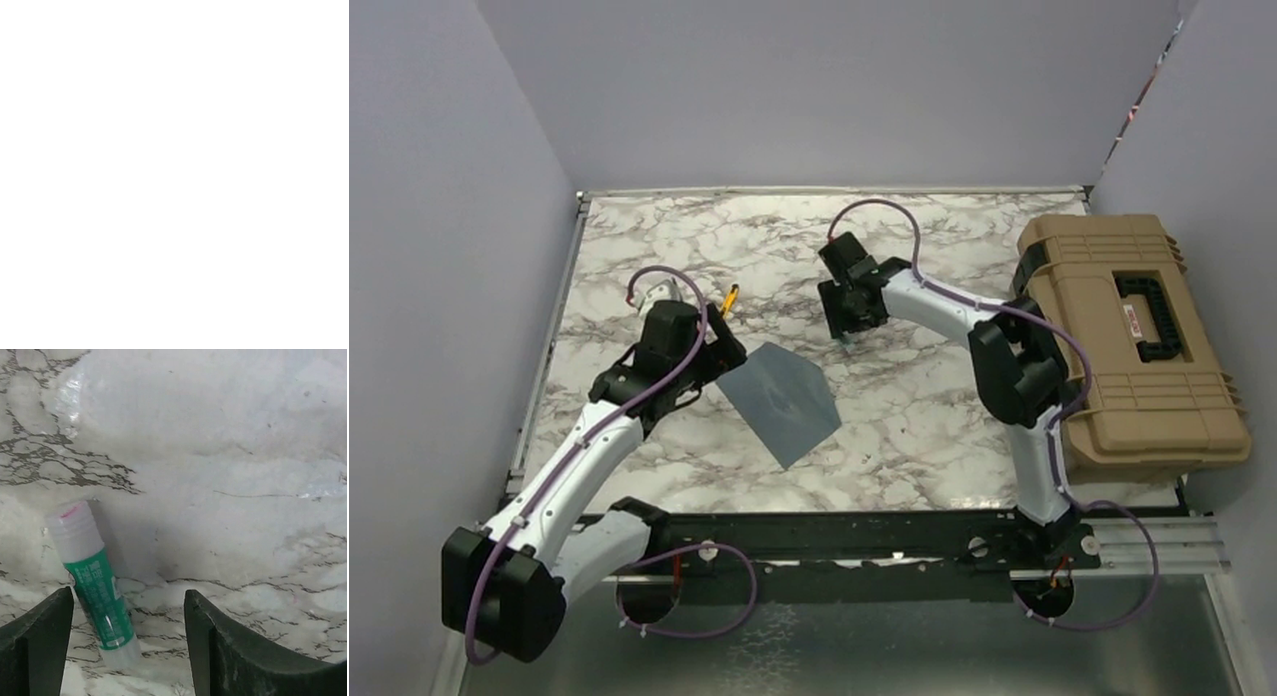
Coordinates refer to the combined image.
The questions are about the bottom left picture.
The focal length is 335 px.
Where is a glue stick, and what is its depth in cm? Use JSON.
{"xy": [96, 590], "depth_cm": 14.8}
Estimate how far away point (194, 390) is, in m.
0.13
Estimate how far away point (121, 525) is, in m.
0.15
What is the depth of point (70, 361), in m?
0.13
